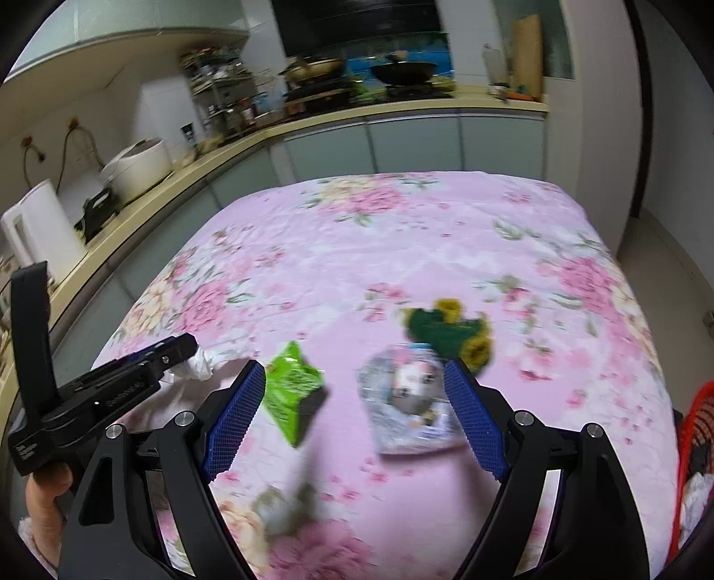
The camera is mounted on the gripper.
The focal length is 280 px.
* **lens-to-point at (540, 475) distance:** 0.047 m
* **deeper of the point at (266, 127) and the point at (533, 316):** the point at (266, 127)
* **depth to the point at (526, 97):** 0.731 m
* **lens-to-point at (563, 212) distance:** 0.286 m
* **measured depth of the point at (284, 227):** 0.377 m
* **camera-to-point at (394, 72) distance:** 0.866 m
